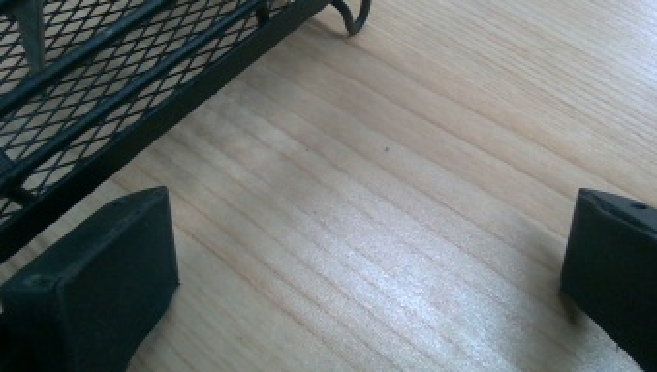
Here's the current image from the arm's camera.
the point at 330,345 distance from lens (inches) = 3.6
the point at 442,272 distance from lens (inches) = 3.9
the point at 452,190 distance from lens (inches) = 4.2
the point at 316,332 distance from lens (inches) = 3.6
